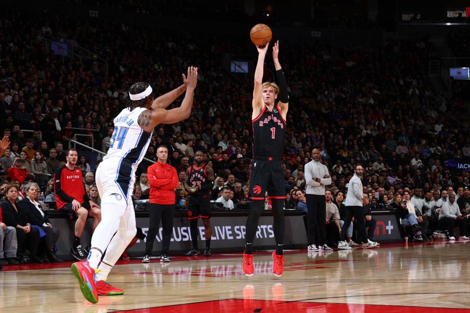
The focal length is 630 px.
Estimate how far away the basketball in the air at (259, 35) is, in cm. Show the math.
Opposite edges: (261, 23), (261, 48)
True size ≈ 30.8 cm
Size in pixels = 48 - 23 = 25 px
Depth = focal length * true size / size in pixels = 630 * 30.8 / 25 = 776.2 cm
